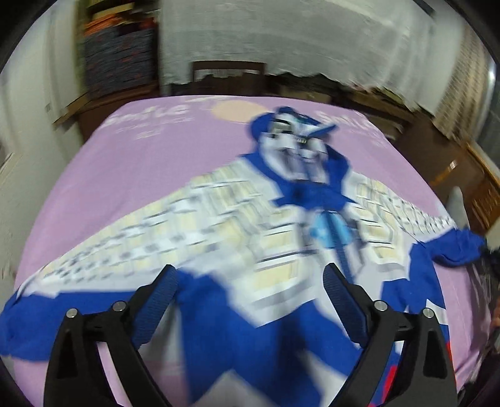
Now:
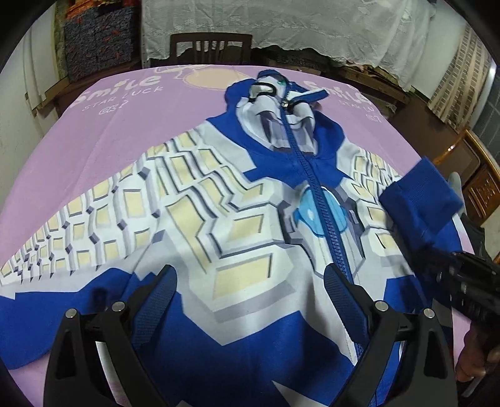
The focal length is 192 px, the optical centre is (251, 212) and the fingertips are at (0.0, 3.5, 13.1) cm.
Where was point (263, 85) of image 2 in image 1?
[280, 122]
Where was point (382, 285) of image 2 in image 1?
[380, 286]
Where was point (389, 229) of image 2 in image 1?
[387, 242]
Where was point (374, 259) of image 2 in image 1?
[372, 266]
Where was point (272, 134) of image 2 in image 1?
[291, 168]
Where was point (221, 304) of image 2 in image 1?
[257, 296]
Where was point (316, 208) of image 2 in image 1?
[327, 227]
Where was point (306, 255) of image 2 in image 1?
[320, 261]
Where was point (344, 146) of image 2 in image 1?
[349, 175]
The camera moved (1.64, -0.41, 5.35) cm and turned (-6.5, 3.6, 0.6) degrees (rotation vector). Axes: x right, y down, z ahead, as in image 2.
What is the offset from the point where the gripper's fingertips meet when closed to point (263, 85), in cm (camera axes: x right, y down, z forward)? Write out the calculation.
Match in image 1: (280, 122)
Lens distortion: too large to triangulate
Depth by eye ≈ 24.5 cm
Right of the camera ≈ 1.9 cm
Down from the camera ≈ -19.3 cm
From the fingertips = (right, down, depth) − fingertips = (1.9, -19.3, 24.5) − (0.0, 3.5, 13.1) = (1.9, -22.8, 11.4) cm
Would the fingertips close on that exact spot? no
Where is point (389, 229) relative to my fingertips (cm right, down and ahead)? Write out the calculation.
Match in image 1: (387, 242)
Lens distortion: too large to triangulate
Depth by eye ≈ 17.3 cm
Right of the camera ≈ 15.5 cm
Down from the camera ≈ 1.9 cm
From the fingertips = (right, down, depth) − fingertips = (15.5, 1.9, 17.3) − (0.0, 3.5, 13.1) = (15.5, -1.6, 4.2) cm
Would the fingertips close on that exact spot? no
